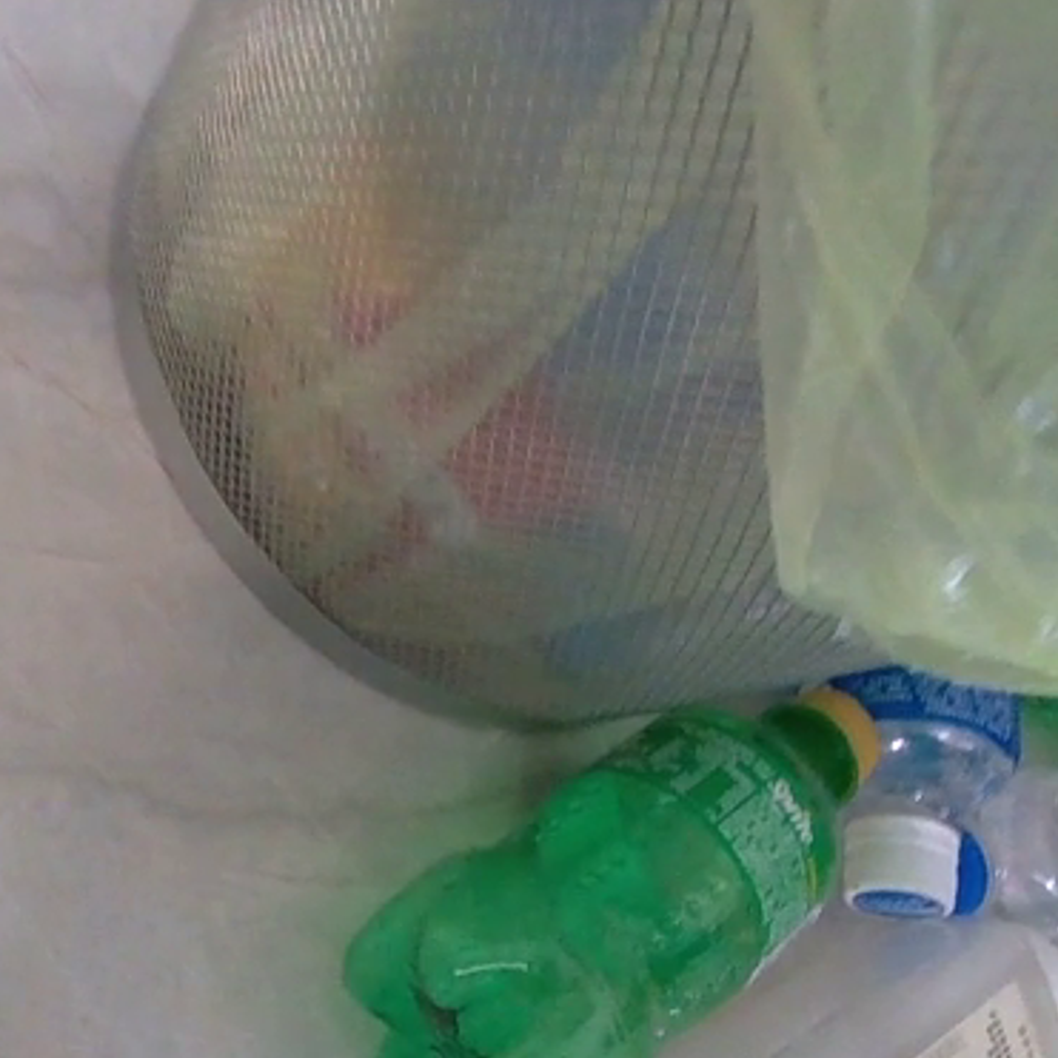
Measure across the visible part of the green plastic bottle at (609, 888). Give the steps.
Physical size ≈ 5.3 cm
Opposite edges: (536, 815), (719, 999)
Apparent size = √((719 − 536)² + (999 − 815)²) = 260 px
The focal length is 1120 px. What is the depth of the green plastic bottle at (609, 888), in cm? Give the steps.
Distance from the camera = focal length × physical size ÷ apparent size = 1120 × 5.3 ÷ 260 = 22.8 cm
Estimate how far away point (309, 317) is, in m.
0.197
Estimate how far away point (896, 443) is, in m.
0.131
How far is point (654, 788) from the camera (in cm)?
24.3
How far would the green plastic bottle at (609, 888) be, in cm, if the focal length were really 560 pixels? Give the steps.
Distance from the camera = focal length × physical size ÷ apparent size = 560 × 5.3 ÷ 260 = 11.4 cm
